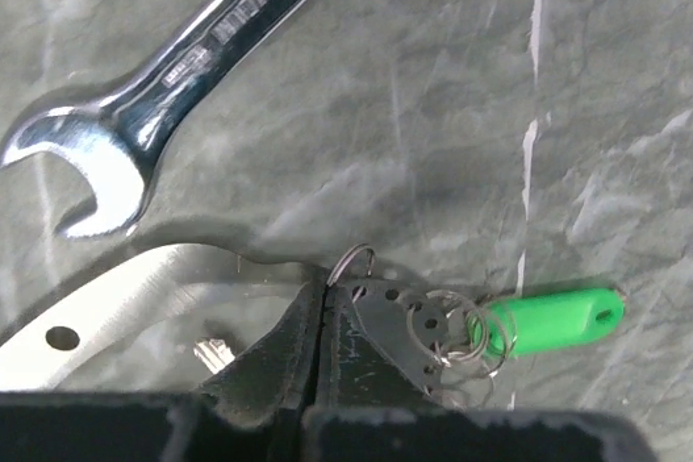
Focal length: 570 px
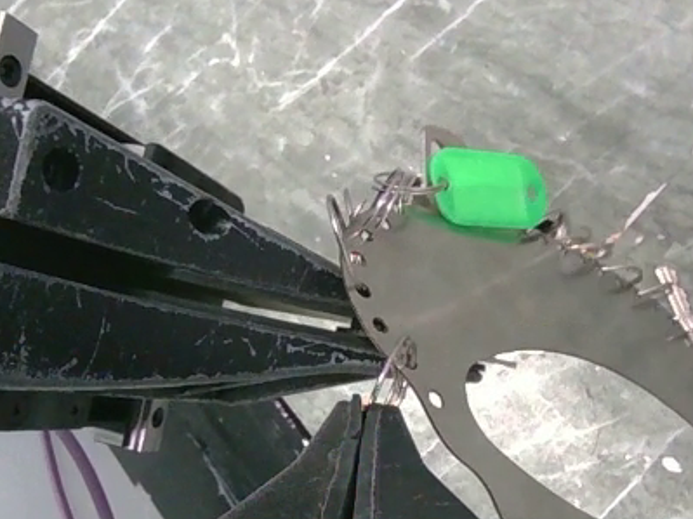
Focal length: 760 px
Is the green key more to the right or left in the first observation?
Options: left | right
right

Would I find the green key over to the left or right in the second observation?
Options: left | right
right

